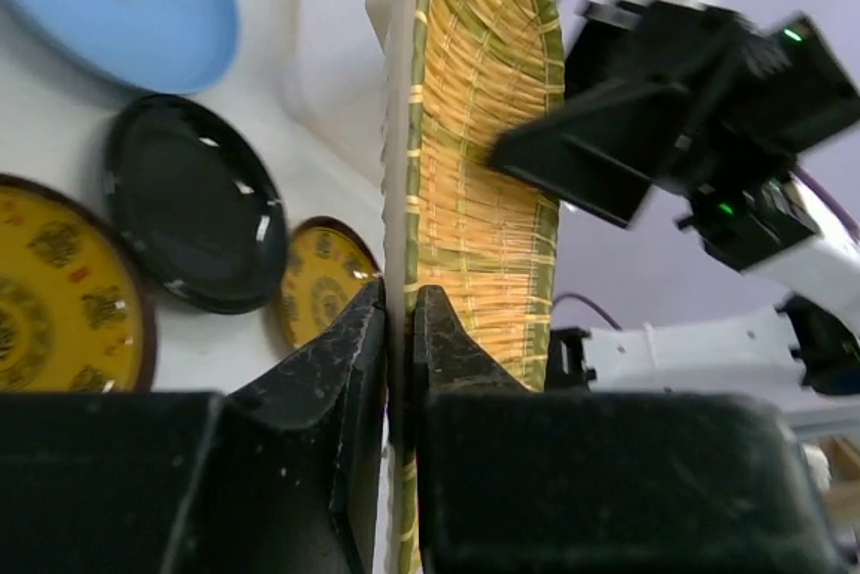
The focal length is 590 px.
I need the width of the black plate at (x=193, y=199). Something like 14.6 centimetres.
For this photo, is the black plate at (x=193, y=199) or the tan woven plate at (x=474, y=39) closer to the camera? The tan woven plate is nearer the lens.
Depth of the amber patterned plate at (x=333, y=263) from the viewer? I'd estimate 51.1 centimetres.
